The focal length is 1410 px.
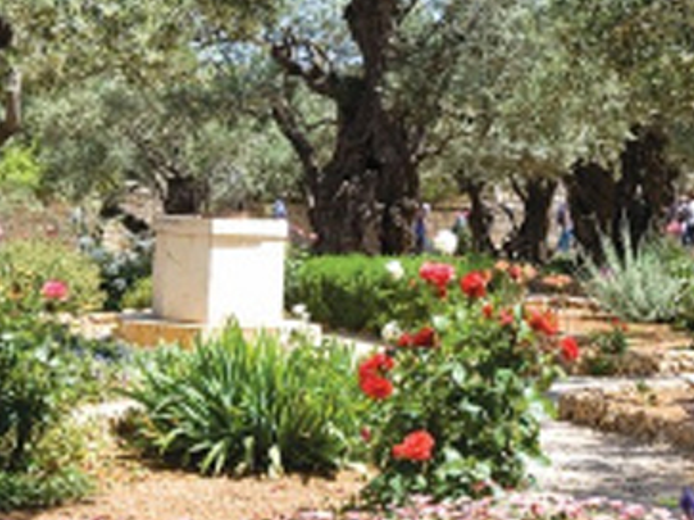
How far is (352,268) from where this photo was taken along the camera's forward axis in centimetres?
1835

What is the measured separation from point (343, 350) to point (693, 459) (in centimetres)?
251

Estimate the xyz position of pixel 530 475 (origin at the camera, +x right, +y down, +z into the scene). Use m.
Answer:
(0.98, 1.15, 7.63)

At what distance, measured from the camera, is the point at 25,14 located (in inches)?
544

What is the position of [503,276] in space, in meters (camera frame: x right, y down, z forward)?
(0.92, 0.09, 8.37)

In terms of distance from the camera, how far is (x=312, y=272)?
19.0 m

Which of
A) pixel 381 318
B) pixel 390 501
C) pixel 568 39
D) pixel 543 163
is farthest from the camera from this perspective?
pixel 543 163

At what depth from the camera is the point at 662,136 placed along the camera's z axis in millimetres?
25901

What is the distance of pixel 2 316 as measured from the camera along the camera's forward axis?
27.8 feet

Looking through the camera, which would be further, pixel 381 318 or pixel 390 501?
pixel 381 318

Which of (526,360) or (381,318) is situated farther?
(381,318)

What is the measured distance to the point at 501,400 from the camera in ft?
23.8

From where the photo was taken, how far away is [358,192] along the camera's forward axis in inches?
870

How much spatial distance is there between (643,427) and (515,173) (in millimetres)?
18481

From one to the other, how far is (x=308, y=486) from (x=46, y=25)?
23.8 ft

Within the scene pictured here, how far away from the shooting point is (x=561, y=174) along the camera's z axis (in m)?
27.4

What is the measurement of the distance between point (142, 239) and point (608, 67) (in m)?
13.0

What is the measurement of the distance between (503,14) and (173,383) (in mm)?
13336

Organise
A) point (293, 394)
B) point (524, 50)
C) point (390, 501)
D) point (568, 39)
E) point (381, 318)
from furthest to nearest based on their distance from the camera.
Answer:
point (524, 50) → point (381, 318) → point (568, 39) → point (293, 394) → point (390, 501)

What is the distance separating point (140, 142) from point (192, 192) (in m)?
2.28

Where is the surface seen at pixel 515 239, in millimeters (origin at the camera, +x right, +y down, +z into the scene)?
(4197, -511, 35375)

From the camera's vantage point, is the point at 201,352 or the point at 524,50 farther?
the point at 524,50

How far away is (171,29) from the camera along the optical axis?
49.0 ft
